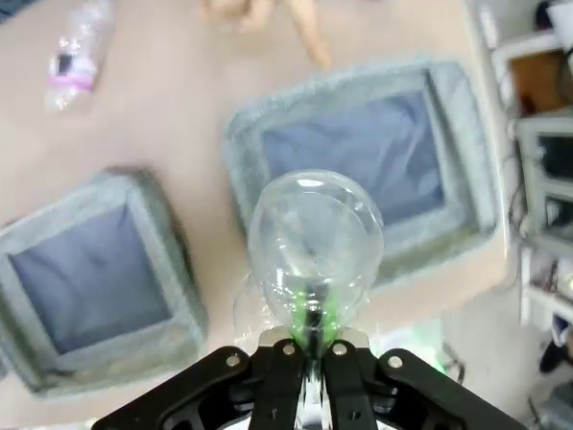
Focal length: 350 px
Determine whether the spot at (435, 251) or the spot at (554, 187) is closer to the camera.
spot at (435, 251)
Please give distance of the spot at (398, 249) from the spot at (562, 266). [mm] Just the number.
1896
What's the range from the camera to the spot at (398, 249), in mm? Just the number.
429
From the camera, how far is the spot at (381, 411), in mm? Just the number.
98
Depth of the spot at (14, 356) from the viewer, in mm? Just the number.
333
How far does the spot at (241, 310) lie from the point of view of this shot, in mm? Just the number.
430
